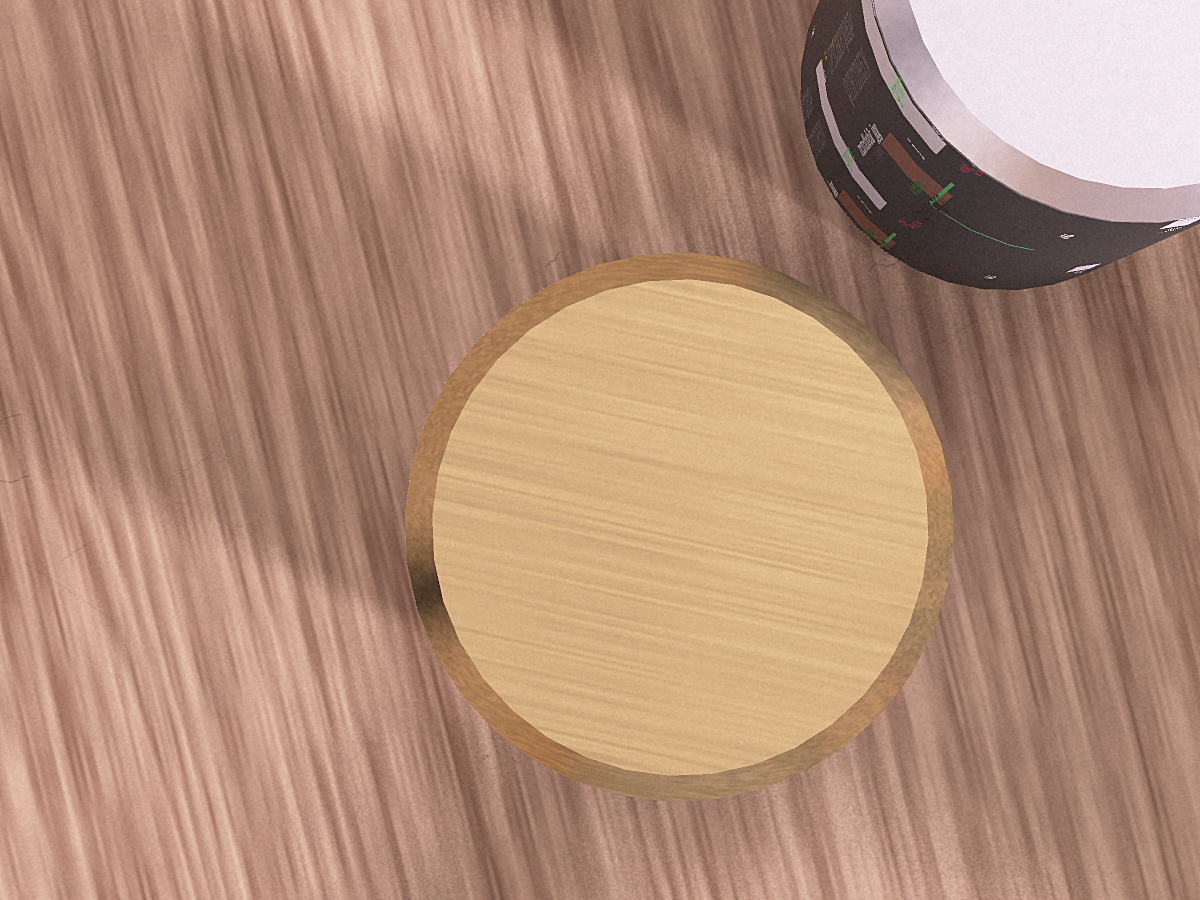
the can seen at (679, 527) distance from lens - 292 millimeters
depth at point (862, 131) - 341 millimeters
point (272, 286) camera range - 403 millimeters
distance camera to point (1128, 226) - 302 millimeters
